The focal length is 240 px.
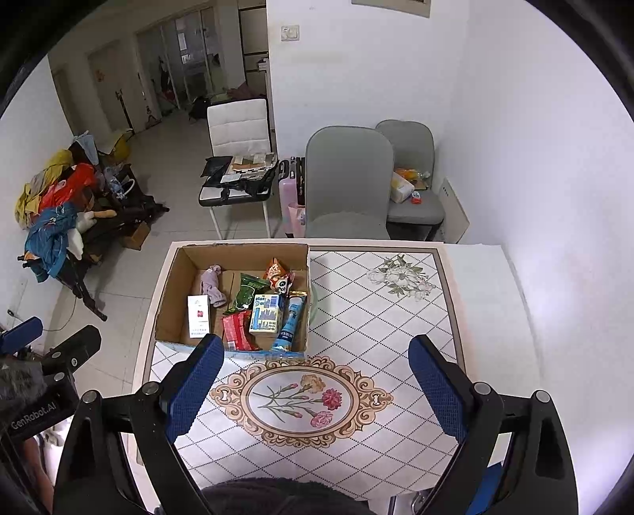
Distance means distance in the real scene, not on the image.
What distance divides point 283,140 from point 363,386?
1.339 meters

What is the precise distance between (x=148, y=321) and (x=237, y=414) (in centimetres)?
35.6

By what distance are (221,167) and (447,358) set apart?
1495 mm

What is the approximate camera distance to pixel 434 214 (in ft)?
3.889

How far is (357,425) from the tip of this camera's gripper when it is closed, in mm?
436

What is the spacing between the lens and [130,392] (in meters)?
1.020

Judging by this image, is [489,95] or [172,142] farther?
[172,142]

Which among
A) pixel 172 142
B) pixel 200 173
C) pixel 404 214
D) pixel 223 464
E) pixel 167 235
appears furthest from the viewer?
pixel 172 142

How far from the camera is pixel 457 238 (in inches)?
42.37

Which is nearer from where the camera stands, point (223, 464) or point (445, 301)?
point (223, 464)

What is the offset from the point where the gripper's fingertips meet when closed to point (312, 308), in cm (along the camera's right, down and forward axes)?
(-0.4, 6.0, 45.9)

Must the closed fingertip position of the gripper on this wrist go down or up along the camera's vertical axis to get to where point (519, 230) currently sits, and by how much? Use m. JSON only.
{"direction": "up", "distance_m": 0.172}

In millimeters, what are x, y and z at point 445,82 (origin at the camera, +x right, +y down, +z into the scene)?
(694, -985, 865)

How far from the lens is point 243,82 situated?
9.598 ft

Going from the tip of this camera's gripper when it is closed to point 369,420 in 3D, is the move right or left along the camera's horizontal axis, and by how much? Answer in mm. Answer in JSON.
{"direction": "right", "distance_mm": 117}

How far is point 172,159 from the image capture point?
92.38 inches

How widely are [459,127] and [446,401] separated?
134.9 cm

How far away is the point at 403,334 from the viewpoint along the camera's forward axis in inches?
21.56

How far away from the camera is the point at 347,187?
3.399ft

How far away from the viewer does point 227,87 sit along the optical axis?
2.984m

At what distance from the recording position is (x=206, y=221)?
5.711 feet

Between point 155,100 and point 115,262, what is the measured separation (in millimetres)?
3633

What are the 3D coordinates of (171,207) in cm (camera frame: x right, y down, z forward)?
(-126.3, -54.0, 185.4)

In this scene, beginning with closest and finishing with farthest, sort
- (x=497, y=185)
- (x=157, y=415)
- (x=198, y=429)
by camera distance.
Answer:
(x=157, y=415)
(x=198, y=429)
(x=497, y=185)

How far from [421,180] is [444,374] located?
145.0 cm

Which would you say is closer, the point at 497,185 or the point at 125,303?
the point at 497,185

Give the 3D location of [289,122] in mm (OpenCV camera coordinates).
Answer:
(-137, -827, 1204)
